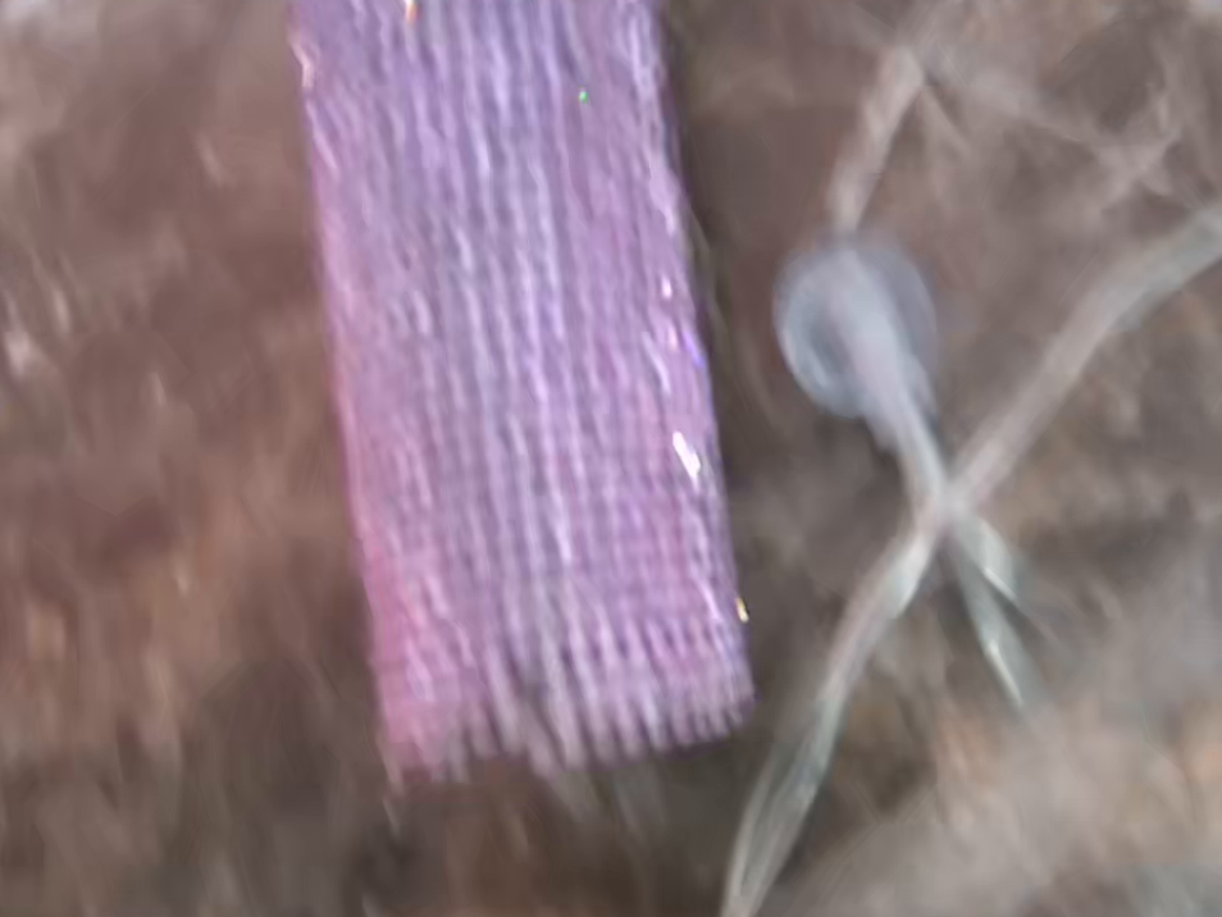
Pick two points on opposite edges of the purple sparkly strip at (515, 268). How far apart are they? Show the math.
Actual size: about 3.5 cm
Endpoints: (326, 294), (685, 245)
Size in the image = sqrt((685 - 326)^2 + (294 - 245)^2) = 362 px
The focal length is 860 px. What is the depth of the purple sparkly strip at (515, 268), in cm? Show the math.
Distance from the camera = focal length * actual size / size in the image = 860 * 3.5 / 362 = 8.3 cm
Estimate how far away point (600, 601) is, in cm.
7.7
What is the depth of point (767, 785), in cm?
10.1
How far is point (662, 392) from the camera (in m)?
0.083
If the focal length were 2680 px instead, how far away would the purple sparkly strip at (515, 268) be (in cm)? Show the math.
Distance from the camera = focal length * actual size / size in the image = 2680 * 3.5 / 362 = 25.9 cm
